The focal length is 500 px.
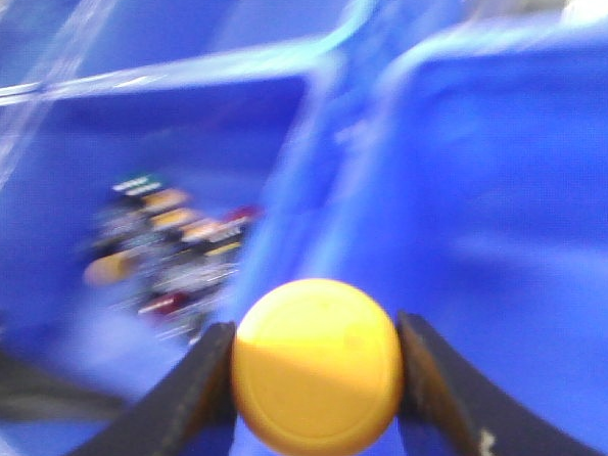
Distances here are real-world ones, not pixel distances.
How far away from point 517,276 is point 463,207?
67 mm

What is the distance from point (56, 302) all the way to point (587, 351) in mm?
524

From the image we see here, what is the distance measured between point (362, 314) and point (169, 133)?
1.443ft

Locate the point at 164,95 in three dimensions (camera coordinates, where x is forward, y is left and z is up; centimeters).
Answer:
(43.5, 12.1, 11.4)

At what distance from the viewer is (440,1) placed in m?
0.41

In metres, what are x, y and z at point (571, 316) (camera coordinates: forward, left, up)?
(0.323, -0.172, -0.057)

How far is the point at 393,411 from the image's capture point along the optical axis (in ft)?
0.33

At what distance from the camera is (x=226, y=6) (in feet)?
2.29

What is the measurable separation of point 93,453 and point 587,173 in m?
0.34

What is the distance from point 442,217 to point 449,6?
187mm

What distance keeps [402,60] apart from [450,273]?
6.57 inches

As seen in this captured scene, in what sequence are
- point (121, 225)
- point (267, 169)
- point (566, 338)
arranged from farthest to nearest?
point (121, 225)
point (267, 169)
point (566, 338)

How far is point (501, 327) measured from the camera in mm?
342

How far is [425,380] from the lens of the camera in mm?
90

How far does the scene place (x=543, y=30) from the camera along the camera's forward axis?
0.24 metres

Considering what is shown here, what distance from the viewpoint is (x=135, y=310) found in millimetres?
508

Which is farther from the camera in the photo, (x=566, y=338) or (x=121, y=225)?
(x=121, y=225)

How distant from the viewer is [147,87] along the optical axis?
0.43 metres

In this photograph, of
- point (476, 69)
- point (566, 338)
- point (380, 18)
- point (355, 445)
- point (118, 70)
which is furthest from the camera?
point (118, 70)

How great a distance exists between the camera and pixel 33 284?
1.827ft

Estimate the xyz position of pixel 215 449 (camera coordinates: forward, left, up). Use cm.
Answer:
(9.2, 1.6, -4.0)

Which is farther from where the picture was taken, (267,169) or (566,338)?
(267,169)

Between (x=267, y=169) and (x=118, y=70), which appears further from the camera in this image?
(x=118, y=70)
